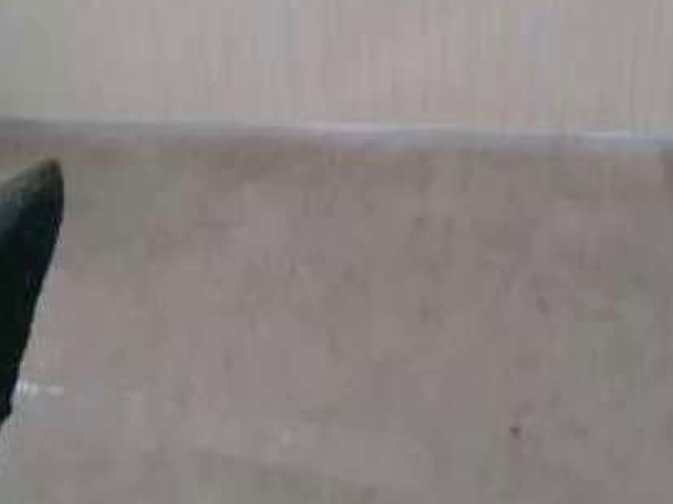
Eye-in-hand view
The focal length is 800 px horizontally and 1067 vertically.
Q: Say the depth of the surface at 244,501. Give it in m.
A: 0.67 meters.
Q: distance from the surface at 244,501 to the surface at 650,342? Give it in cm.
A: 41 centimeters.
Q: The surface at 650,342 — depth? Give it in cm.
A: 78 centimeters.
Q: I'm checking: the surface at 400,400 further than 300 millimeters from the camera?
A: Yes.
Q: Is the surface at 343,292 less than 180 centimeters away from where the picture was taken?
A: Yes.
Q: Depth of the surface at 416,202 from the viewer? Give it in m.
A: 0.99 meters.
